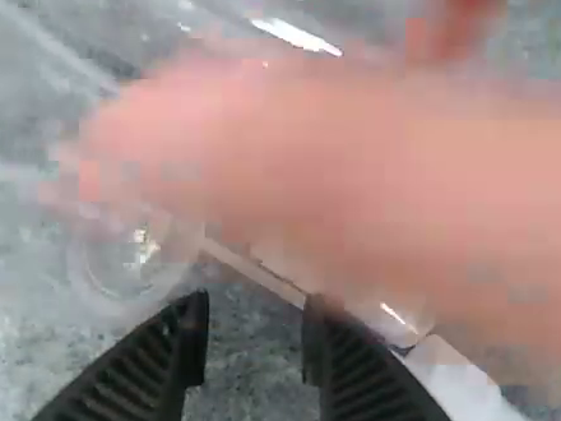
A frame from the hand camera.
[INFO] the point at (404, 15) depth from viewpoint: 0.148 m
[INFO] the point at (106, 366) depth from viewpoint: 0.102 m
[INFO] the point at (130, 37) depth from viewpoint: 0.142 m
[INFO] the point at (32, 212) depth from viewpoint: 0.135 m
